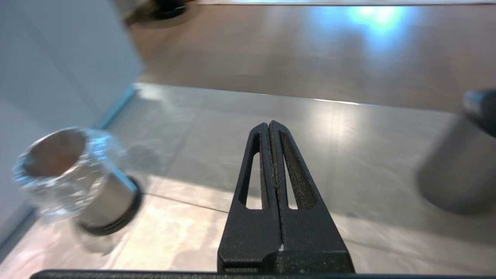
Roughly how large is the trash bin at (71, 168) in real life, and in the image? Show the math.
Actual size ≈ 35.5 cm
Edge pixels: (45, 136), (119, 228)
Apparent size = √((119 − 45)² + (228 − 136)²) = 118 px
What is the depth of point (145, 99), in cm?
121.8
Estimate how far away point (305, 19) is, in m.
1.55
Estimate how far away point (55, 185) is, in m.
0.59
